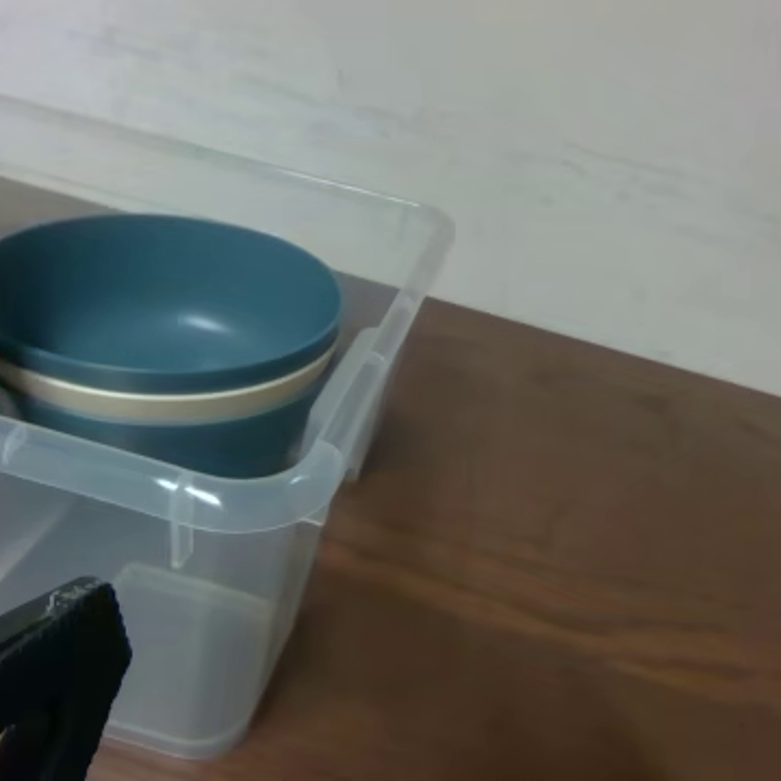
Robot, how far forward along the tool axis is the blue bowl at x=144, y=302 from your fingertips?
293 millimetres

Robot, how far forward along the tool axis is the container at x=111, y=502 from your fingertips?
59 millimetres

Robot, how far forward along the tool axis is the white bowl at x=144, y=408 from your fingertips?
159 millimetres

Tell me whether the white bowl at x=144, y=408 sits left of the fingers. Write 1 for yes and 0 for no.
1

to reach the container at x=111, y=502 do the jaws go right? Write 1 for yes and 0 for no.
0

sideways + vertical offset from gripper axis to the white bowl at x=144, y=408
Left by 113 millimetres, down by 43 millimetres

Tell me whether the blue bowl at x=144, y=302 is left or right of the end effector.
Left

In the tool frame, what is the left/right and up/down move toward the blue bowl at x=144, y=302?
Left by 168 millimetres, down by 45 millimetres

